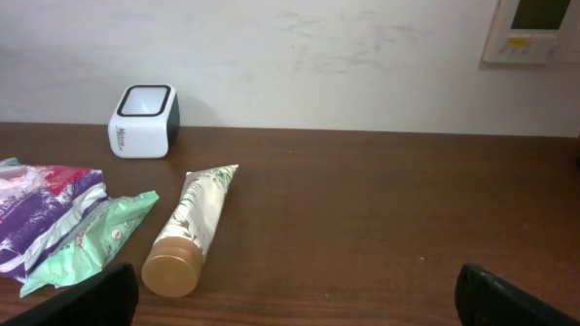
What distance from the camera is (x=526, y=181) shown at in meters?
0.48

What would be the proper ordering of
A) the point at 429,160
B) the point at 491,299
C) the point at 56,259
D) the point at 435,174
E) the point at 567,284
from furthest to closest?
1. the point at 429,160
2. the point at 435,174
3. the point at 567,284
4. the point at 56,259
5. the point at 491,299

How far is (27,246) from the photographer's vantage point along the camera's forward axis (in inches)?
11.19

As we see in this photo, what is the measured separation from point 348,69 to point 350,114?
87 millimetres

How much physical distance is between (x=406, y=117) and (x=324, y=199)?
0.30 metres

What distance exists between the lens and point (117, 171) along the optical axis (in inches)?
18.75

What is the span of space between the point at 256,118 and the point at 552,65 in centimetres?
55.1

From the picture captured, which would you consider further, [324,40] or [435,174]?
[324,40]

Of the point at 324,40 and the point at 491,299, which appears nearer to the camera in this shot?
the point at 491,299

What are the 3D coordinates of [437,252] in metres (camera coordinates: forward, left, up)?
(0.342, -0.162, -0.098)

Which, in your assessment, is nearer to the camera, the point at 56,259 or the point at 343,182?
the point at 56,259

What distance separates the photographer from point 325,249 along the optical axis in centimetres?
34.3

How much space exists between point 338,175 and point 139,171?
0.30 m

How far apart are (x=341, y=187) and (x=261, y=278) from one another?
7.61 inches

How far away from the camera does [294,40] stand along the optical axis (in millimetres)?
552

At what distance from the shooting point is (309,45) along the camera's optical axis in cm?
55.5

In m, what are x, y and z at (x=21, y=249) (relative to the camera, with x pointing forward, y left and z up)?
(0.279, 0.237, -0.077)

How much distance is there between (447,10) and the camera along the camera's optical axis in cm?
52.1

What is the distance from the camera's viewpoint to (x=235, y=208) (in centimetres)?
40.3

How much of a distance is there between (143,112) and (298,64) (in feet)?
0.91

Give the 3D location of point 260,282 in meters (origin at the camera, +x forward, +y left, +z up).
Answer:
(0.302, 0.028, -0.115)

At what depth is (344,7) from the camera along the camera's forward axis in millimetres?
524

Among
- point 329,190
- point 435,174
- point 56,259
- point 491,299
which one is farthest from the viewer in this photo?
point 435,174
